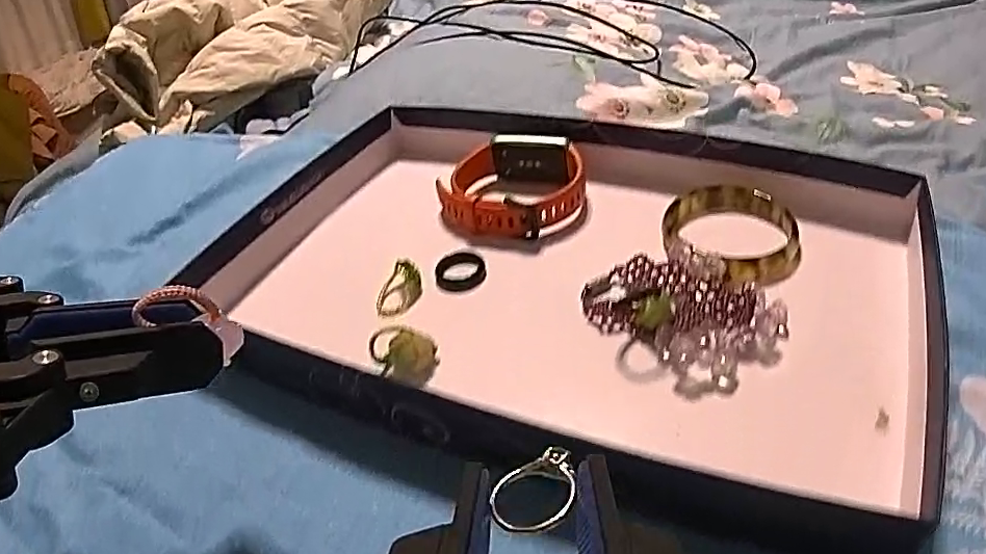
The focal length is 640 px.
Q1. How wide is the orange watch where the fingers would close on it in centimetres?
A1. 7.2cm

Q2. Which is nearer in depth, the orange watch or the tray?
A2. the tray

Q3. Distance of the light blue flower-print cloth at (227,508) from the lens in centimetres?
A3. 19.9cm

